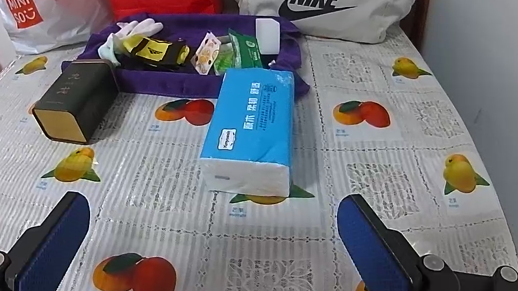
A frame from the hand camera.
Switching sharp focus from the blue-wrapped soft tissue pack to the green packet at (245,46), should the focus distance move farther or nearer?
farther
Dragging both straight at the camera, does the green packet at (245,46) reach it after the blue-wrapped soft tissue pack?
yes
